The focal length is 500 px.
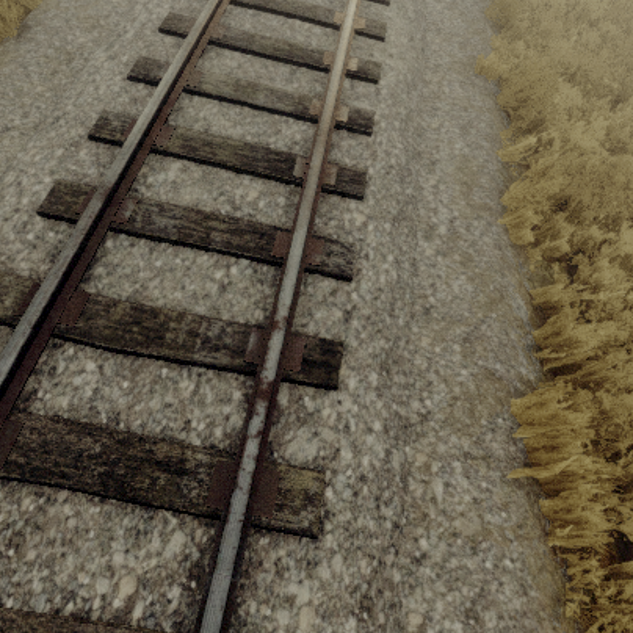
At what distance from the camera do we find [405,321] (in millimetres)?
4055

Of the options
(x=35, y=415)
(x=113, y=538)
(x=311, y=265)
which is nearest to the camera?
(x=113, y=538)

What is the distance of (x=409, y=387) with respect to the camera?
3.75m

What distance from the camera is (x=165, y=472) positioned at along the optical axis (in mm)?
2919

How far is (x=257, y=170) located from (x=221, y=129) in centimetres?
71

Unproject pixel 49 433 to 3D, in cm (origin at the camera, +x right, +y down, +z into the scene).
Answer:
(-158, 70, 295)

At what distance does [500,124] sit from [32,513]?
6.28m

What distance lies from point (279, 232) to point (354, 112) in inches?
78.4

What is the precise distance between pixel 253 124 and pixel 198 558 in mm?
3974

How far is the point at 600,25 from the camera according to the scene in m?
8.60

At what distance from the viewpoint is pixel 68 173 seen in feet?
14.0

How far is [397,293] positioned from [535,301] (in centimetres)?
158

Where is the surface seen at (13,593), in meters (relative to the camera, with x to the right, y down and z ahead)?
(-1.55, 1.42, 2.51)

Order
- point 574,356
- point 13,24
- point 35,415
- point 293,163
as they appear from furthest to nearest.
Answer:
1. point 13,24
2. point 293,163
3. point 574,356
4. point 35,415

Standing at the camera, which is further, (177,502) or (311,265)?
(311,265)

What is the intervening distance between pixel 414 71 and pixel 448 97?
1.79ft

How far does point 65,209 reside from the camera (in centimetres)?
398

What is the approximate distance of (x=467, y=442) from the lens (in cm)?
356

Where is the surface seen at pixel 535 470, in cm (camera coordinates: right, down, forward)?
(150, 107, 338)

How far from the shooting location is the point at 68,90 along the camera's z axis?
515cm

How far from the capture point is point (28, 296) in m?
3.46

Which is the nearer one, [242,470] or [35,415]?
[242,470]
